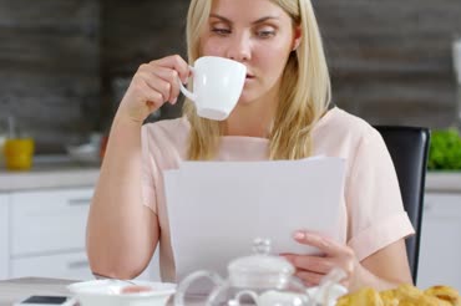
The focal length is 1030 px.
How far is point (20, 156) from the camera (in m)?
3.738
